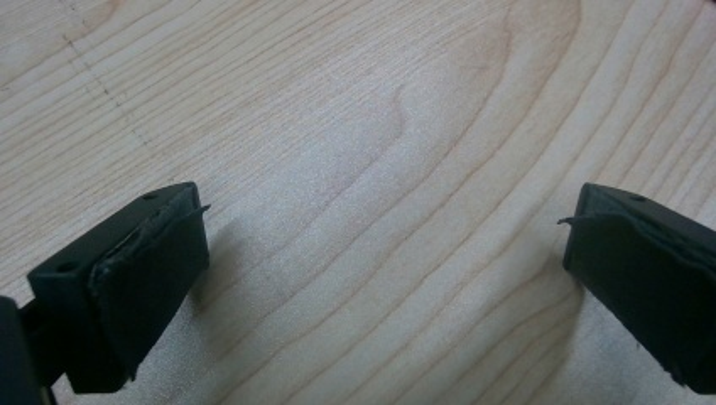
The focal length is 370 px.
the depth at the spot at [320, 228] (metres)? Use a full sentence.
The estimated depth of the spot at [320, 228] from the camera is 0.10 metres.
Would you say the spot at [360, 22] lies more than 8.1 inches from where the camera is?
nope
